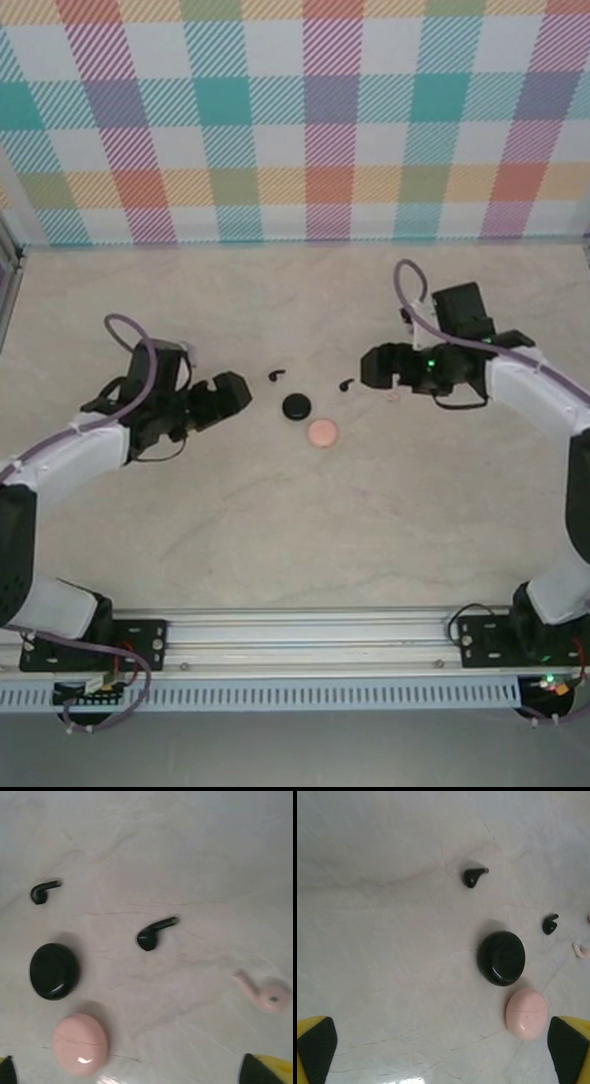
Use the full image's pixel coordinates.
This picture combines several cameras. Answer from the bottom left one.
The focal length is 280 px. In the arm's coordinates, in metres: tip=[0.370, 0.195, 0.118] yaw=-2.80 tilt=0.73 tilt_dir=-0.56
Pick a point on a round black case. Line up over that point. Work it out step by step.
Round black case: pixel (53, 970)
Going straight down, the gripper lands at: (207, 1029)
Offset right in the image ≈ -0.117 m
Offset up in the image ≈ 0.043 m
Image right, in the arm's axes = (cos(yaw), sin(yaw)) = (cos(-2.80), sin(-2.80)) = (-0.942, -0.335)
Image up, in the arm's axes = (-sin(yaw), cos(yaw)) = (0.335, -0.942)
Move = offset right * image right + offset up * image up = -0.117 * (-0.942, -0.335) + 0.043 * (0.335, -0.942) = (0.125, -0.001) m
New position = tip + move = (0.370, 0.195) + (0.125, -0.001) = (0.495, 0.194) m
Distance to move = sqrt(0.125^2 + (-0.001)^2) = 0.125 m
Lined up to begin with (within 0.02 m)? 0.125 >= 0.02, so no
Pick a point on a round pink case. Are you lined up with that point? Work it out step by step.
Round pink case: pixel (80, 1043)
Going straight down, the gripper lands at: (207, 1029)
Offset right in the image ≈ -0.091 m
Offset up in the image ≈ -0.013 m
Image right, in the arm's axes = (cos(yaw), sin(yaw)) = (cos(-2.80), sin(-2.80)) = (-0.942, -0.335)
Image up, in the arm's axes = (-sin(yaw), cos(yaw)) = (0.335, -0.942)
Move = offset right * image right + offset up * image up = -0.091 * (-0.942, -0.335) + (-0.013) * (0.335, -0.942) = (0.081, 0.043) m
New position = tip + move = (0.370, 0.195) + (0.081, 0.043) = (0.451, 0.238) m
Distance to move = sqrt(0.081^2 + 0.043^2) = 0.092 m
Lined up (within 0.02 m)? 0.092 >= 0.02, so no
